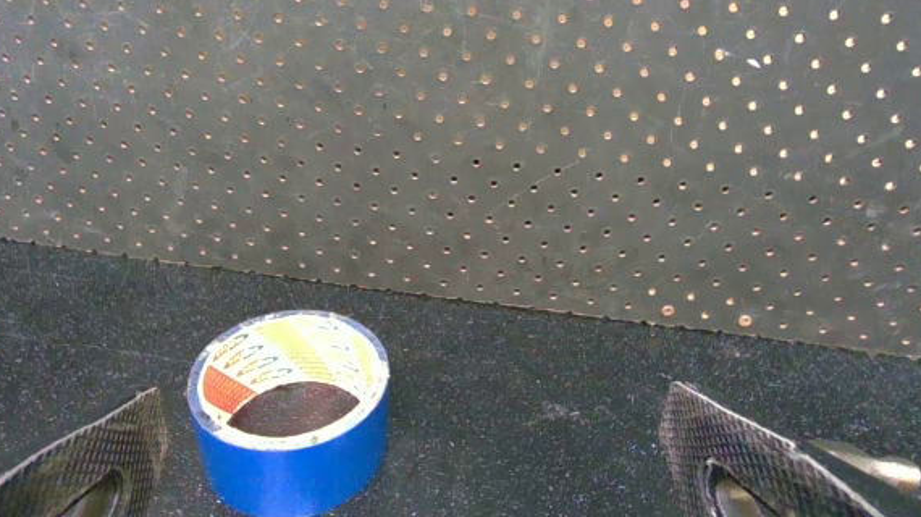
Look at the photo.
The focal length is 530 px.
So in this shot, is the pegboard at pixel (x=603, y=130) right or left of the tape roll?
right
Toward the tape roll in the image: is the pegboard at pixel (x=603, y=130) moved up or down?
down
